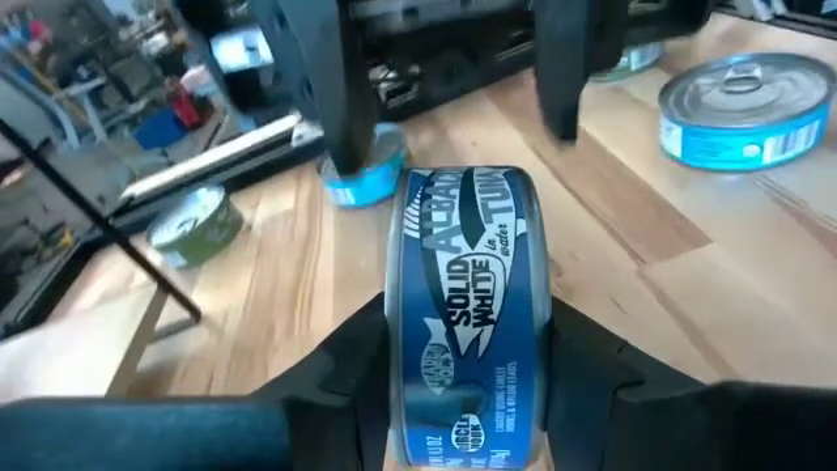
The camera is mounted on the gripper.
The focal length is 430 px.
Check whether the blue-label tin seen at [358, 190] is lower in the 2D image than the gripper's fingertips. no
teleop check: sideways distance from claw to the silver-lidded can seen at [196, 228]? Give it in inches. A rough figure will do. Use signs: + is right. -8
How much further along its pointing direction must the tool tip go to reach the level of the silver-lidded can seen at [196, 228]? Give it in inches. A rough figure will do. 11
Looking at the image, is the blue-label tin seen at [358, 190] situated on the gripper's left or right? left
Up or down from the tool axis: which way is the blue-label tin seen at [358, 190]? down
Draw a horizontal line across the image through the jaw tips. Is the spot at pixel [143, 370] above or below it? below
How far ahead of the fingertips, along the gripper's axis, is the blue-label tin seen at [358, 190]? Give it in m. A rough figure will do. 0.25
